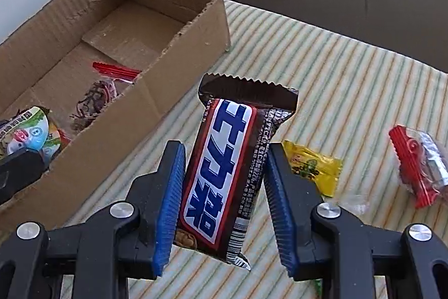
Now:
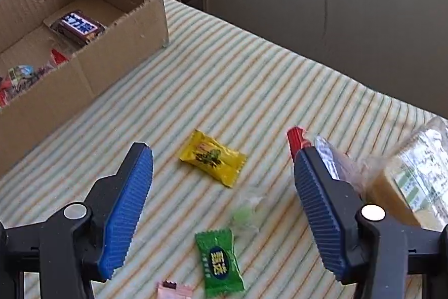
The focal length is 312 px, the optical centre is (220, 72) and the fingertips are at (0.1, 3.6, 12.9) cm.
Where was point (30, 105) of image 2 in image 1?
[93, 140]
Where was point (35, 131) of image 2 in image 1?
[102, 165]
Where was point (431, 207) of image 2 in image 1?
out of view
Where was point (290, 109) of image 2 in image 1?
[375, 103]
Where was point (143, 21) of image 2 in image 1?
[207, 26]
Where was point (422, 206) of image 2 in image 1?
out of view
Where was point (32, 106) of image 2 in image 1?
[95, 140]
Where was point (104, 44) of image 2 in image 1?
[171, 59]
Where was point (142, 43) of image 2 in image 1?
[207, 51]
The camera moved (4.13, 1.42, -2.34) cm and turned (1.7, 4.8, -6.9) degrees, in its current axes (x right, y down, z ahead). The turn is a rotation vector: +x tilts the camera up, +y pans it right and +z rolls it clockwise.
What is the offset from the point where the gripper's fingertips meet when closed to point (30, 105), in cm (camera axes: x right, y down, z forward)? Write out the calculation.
In image 1: (93, 140)
Lens distortion: significant, but it mostly cancels in the depth
Without the rotation = (93, 140) rotated by (-1.7, -4.8, 6.9) degrees = (52, 135)
Shift in y = 135 - 105 = 30 px
Pixels from centre = 135 - 72 = 63 px
Depth = (focal length * move down - pixels from centre * move ahead) / shift = (312 * 1.42 - 63 * (-2.34)) / 30 = (443.04 - (-147.42)) / 30 = 590.46 / 30 = 19.7 cm
Right of the camera ~ -13.9 cm
Down from the camera ~ 2.5 cm
Offset = (right, down, depth) - fingertips = (-13.9, 2.5, 19.7) - (0.1, 3.6, 12.9) = (-14.0, -1.1, 6.8) cm
If I closed now, would that point be between the fingertips? no
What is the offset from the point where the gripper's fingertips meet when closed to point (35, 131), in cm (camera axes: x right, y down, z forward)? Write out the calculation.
In image 1: (102, 165)
Lens distortion: too large to triangulate
Depth by eye ~ 22.3 cm
Right of the camera ~ -15.3 cm
Down from the camera ~ 4.9 cm
Offset = (right, down, depth) - fingertips = (-15.3, 4.9, 22.3) - (0.1, 3.6, 12.9) = (-15.4, 1.3, 9.4) cm
If I closed now, would that point be between the fingertips? no
